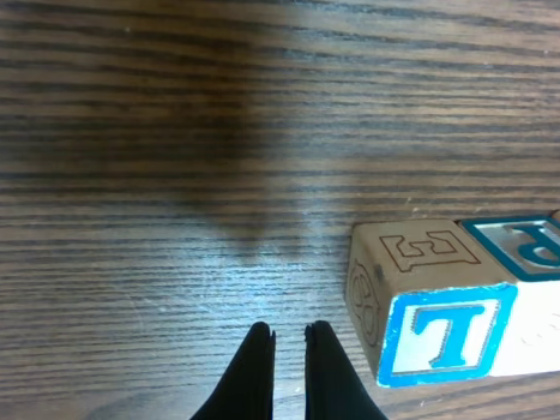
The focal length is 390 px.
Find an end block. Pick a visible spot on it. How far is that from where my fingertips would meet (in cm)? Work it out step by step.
Where the fingertips would meet: pixel (280, 342), depth ≈ 9.5 cm
End block: pixel (428, 293), depth ≈ 8.5 cm
Ahead = object depth − fingertip depth = 8.5 − 9.5 = -1.0 cm
Right of the fingertips ≈ 3.2 cm
Down from the fingertips ≈ -1.4 cm
Total distance = √(ahead² + right² + down²) = √((-1.0)² + 3.2² + (-1.4)²) = 3.6 cm
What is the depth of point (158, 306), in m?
0.113
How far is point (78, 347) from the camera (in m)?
0.116
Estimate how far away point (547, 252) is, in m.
0.098
